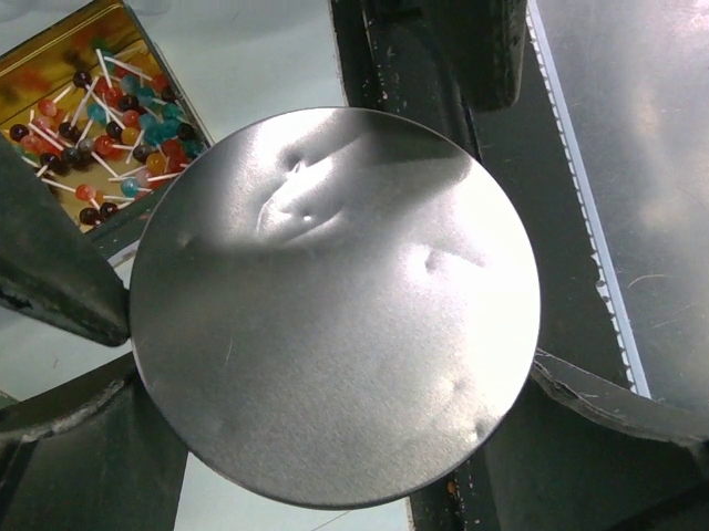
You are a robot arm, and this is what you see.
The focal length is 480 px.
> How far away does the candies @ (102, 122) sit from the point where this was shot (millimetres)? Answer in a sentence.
The candies @ (102, 122) is at a depth of 380 millimetres.
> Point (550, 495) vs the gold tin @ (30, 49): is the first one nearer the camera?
yes
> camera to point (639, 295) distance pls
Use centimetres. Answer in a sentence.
The range from the camera to point (639, 295) is 31.0 centimetres.
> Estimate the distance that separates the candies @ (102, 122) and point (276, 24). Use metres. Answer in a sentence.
The 3D distance between the candies @ (102, 122) and point (276, 24) comes to 0.163 metres.
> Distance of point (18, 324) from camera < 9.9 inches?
no
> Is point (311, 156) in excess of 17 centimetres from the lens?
no
